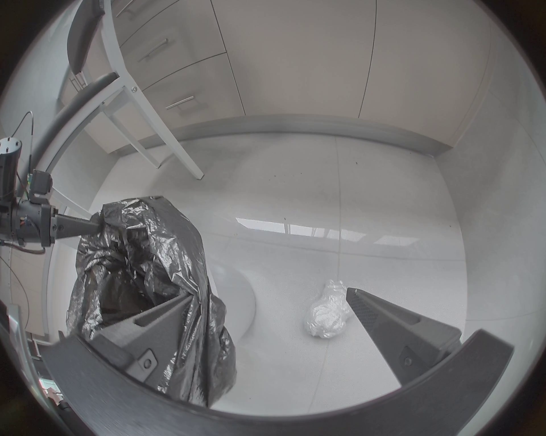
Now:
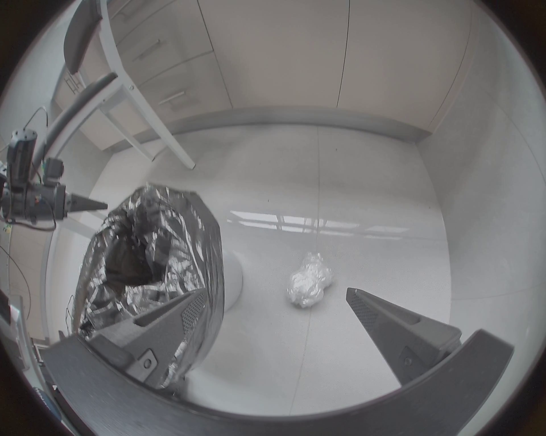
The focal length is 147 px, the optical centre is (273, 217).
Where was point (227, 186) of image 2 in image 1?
[239, 200]
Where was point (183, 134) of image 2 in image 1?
[192, 140]
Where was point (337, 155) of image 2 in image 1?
[357, 169]
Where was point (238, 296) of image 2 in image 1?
[250, 323]
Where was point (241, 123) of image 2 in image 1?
[252, 131]
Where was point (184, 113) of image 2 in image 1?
[193, 119]
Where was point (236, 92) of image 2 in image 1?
[249, 97]
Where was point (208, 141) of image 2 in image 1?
[218, 149]
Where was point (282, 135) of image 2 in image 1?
[297, 145]
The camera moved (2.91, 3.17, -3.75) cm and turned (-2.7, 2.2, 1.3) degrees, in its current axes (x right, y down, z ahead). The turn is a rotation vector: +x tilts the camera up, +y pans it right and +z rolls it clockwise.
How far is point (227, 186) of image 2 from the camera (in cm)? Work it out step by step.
Match in image 1: (239, 200)
Lens distortion: small
Without the rotation = (239, 200) rotated by (2.7, -2.2, -1.3) degrees = (232, 194)
Disparity in y = 194 - 186 = 8 px, too small to triangulate
Depth ~ 46.4 cm
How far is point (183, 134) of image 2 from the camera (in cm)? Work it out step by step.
Match in image 1: (192, 140)
Lens distortion: too large to triangulate
Depth ~ 64.8 cm
